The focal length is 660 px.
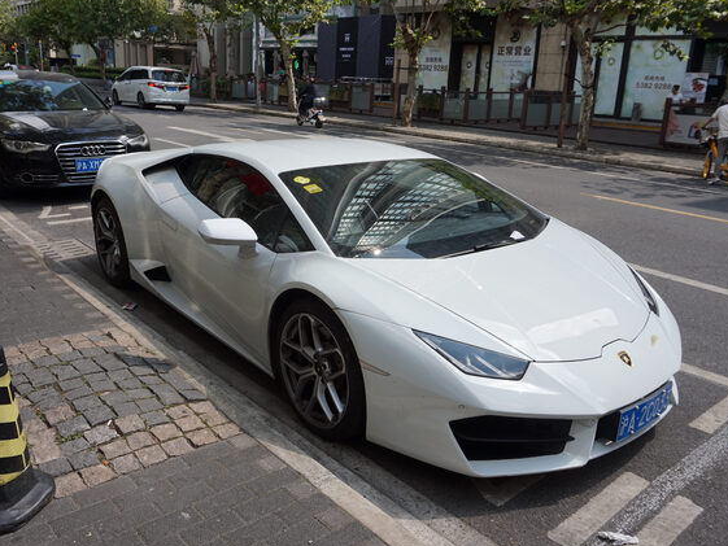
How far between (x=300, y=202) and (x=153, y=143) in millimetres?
12070

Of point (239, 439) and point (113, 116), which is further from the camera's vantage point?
point (113, 116)

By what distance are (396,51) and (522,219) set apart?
3146 cm

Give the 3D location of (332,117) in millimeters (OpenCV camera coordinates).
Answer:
(-1274, -6386, 27119)

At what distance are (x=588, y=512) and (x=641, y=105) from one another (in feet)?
82.2

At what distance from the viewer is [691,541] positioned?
261 cm

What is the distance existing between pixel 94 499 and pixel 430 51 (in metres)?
32.9

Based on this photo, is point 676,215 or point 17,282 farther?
point 676,215

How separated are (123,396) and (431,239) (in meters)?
1.81

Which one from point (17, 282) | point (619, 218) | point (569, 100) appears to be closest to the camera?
point (17, 282)

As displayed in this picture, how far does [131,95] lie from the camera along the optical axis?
1123 inches

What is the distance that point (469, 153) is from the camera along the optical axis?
55.0 ft

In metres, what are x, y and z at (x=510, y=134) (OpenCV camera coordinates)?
(5.04, -4.78, 22.69)

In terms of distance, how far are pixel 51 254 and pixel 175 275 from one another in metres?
2.48

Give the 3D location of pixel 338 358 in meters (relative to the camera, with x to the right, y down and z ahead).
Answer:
(-0.12, 0.40, 3.12)

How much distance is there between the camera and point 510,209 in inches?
164

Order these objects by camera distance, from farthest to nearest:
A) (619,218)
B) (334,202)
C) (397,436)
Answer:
(619,218), (334,202), (397,436)

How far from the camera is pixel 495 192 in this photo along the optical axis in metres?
4.36

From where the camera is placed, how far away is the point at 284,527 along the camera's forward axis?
101 inches

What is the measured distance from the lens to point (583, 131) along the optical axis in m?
17.8

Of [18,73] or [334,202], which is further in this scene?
[18,73]

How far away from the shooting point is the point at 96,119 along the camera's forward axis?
889 cm

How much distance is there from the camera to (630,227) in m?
8.47
